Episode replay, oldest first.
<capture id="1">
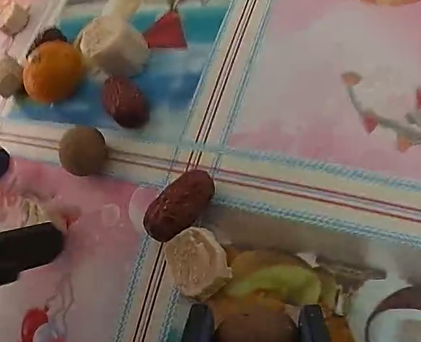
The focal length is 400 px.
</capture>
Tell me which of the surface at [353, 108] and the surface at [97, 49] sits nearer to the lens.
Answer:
the surface at [353, 108]
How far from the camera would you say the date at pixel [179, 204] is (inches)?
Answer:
6 in
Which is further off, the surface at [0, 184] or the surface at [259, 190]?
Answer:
the surface at [0, 184]
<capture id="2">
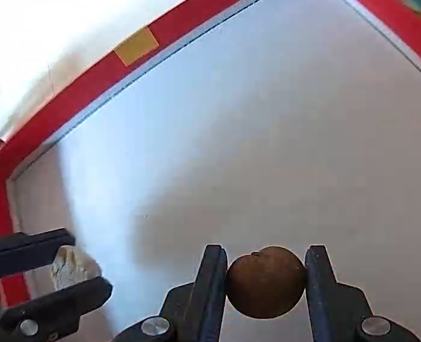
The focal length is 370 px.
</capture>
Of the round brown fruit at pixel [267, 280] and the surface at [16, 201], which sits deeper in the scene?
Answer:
the surface at [16, 201]
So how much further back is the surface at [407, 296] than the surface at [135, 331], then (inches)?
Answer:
2 in
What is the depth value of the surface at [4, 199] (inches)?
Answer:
9 in
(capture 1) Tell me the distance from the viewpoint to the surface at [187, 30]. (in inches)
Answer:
8 in
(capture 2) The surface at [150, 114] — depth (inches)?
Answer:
8 in
